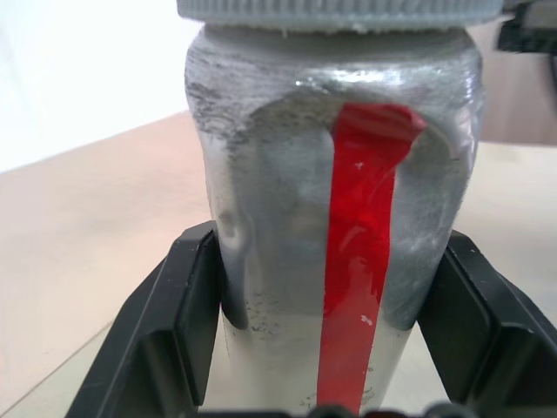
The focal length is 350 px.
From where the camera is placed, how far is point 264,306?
7.1 cm

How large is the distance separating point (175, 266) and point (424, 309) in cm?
5.8

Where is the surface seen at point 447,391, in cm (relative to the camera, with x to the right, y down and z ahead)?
(3.6, 3.9, 7.3)

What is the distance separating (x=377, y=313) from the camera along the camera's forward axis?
6.9cm

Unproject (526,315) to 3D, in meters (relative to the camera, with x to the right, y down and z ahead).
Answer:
(0.044, 0.019, 0.060)

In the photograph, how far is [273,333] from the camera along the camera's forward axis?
0.074 metres

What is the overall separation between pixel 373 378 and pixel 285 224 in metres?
0.050

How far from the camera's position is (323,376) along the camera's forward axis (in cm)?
7.9

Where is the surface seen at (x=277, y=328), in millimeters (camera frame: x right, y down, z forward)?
(0, 25, 73)

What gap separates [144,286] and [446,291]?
6.2 cm

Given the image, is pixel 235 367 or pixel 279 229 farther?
pixel 235 367

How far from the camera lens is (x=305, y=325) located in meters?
0.071

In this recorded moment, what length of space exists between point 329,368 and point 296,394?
0.013 metres

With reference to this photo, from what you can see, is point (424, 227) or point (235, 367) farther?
point (235, 367)

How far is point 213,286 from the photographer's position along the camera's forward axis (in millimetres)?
81

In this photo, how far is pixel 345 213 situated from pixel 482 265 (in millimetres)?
34

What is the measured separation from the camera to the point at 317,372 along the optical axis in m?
0.078

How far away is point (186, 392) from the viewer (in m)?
0.068

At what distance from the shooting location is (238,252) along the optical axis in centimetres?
6.8

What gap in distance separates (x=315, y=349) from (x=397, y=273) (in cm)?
2.5
